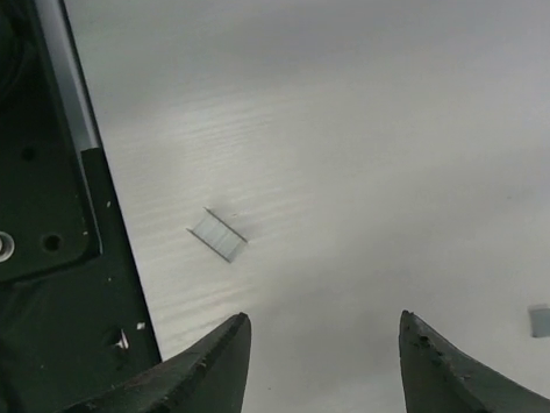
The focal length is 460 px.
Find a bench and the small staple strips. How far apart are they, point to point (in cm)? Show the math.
Bench: at (429, 120), depth ≈ 22.1 cm
Small staple strips: at (218, 235), depth ≈ 20.8 cm
Gap in the image plane ≈ 11.4 cm
Depth gap = 22.1 - 20.8 = 1.3 cm
Total distance = √(gap in the image plane² + depth gap²) = √(11.4² + 1.3²) = 11.5 cm
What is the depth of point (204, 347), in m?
0.112
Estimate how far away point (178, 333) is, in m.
0.203
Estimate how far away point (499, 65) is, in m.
0.226
